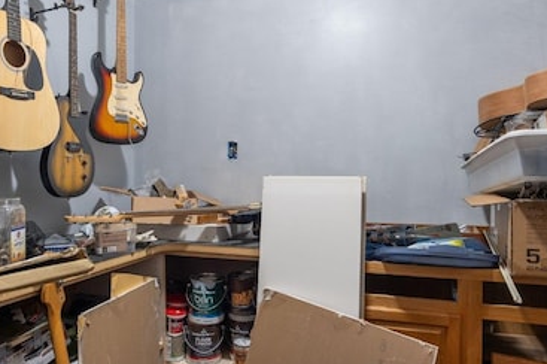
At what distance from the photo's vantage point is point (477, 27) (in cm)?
213

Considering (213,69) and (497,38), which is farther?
(213,69)

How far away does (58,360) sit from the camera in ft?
4.53

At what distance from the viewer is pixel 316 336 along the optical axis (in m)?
1.61

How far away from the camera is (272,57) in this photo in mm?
2405

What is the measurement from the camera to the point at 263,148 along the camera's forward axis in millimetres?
2437

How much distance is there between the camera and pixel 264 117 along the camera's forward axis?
2.43m

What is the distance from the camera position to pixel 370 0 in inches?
88.6

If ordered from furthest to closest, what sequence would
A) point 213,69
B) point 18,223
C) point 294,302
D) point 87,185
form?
point 213,69 → point 87,185 → point 294,302 → point 18,223

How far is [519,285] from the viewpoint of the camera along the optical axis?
5.55 ft

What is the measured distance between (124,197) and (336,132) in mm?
1319

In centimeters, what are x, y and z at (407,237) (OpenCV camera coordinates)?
(56, 23, 182)

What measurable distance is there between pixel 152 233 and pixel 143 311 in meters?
0.40

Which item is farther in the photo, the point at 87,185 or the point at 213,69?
the point at 213,69

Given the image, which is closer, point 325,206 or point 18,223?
point 18,223

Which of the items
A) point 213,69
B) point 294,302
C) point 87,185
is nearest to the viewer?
point 294,302

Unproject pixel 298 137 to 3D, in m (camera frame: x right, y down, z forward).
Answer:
(0.14, -0.25, 2.38)

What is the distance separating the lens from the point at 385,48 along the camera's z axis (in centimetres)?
224

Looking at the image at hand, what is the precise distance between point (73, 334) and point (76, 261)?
1.04 meters

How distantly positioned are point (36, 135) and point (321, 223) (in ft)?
3.84

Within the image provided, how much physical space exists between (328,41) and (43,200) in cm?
167

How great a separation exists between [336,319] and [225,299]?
0.61 meters

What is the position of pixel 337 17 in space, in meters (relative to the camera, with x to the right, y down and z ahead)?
(0.34, -0.89, 2.30)
